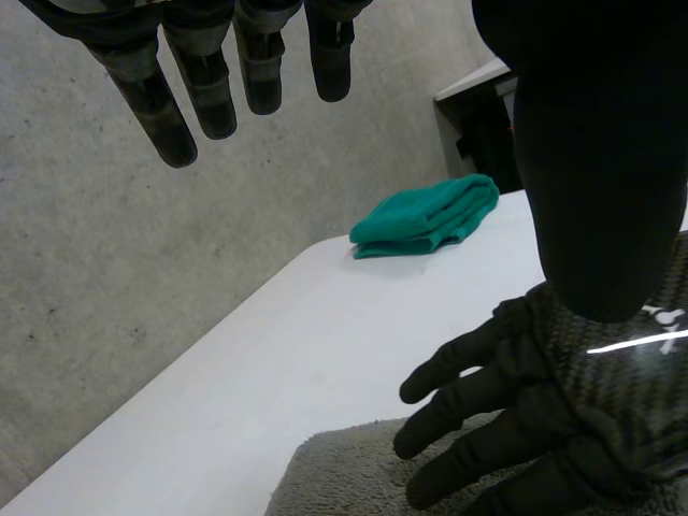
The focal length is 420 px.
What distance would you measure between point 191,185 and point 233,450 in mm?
517

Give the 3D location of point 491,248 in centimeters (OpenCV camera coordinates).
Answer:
(18.8, -1.6, 54.1)

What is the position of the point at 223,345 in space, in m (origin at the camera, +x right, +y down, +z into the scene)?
(-0.189, 0.130, 0.652)

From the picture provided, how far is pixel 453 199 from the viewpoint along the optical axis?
0.617 metres

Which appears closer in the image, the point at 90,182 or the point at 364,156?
the point at 90,182

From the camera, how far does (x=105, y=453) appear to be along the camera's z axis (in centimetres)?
50.3

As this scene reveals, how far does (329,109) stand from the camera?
1.118 metres

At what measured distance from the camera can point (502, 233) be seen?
22.31 inches

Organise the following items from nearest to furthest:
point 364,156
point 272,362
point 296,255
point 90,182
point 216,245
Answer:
point 272,362 < point 90,182 < point 216,245 < point 296,255 < point 364,156

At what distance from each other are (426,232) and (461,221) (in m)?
0.059

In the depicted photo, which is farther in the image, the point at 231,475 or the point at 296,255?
the point at 296,255

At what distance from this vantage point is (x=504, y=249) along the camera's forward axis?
1.718 feet

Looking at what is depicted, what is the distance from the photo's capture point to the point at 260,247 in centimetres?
87.0

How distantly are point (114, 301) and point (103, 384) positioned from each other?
12.0cm

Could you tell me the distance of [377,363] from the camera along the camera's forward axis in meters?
0.420

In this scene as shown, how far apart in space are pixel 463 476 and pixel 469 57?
2259mm

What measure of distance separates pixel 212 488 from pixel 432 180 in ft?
4.468

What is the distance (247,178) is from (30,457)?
1.879ft

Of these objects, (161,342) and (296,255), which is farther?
(296,255)

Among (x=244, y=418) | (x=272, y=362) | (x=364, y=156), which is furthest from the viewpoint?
(x=364, y=156)

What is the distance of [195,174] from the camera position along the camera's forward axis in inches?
30.35

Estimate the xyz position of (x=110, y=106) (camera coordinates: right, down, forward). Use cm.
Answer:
(-37.4, -24.7, 66.7)

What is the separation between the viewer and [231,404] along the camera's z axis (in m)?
0.471
